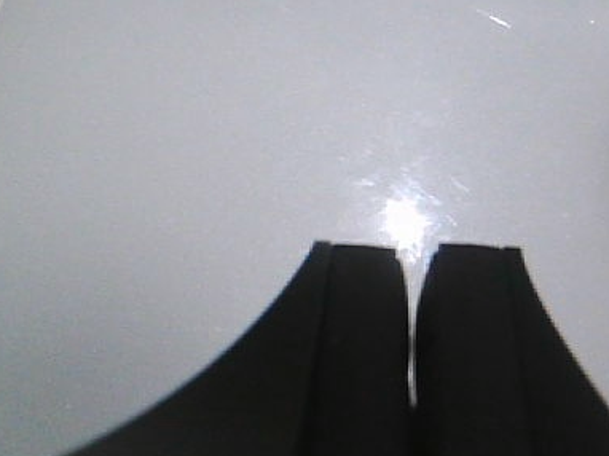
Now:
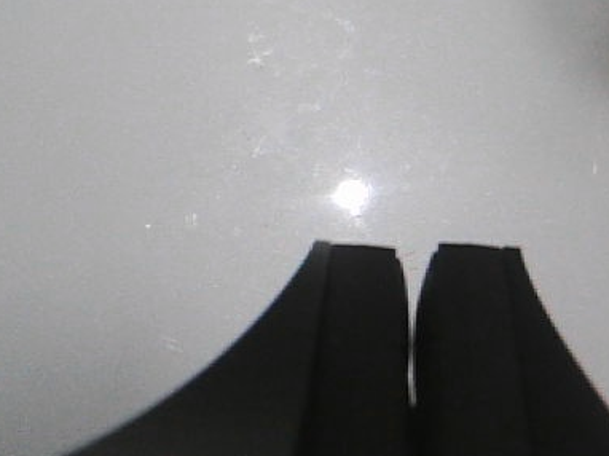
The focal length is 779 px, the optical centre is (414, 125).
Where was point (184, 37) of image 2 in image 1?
[292, 215]
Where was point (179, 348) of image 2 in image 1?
out of view
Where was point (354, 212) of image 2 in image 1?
hidden
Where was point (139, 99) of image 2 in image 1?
[248, 281]
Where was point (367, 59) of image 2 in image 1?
hidden
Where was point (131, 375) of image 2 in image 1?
out of view
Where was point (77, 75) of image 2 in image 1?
[193, 249]
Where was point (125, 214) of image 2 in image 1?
hidden
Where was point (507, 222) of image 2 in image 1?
out of view
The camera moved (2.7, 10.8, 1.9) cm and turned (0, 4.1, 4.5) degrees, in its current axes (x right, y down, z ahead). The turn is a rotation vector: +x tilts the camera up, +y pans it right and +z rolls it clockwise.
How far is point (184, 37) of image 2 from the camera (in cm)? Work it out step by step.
In image 1: (292, 215)
Lens distortion: small
Without the rotation = (292, 215) rotated by (0, -4.1, -4.5) degrees = (242, 228)
Shift in y = 228 − 37 = 191 px
Pixels from centre = 228 − 125 = 103 px
Depth = (focal length × move down − pixels from centre × move ahead) / shift = (779 × 10.8 − 103 × 1.9) / 191 = (8413.2 − 195.7) / 191 = 8217.5 / 191 = 43.0 cm
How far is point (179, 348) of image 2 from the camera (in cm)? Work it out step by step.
In image 1: out of view, so can't triangulate
Depth ≈ 32.8 cm
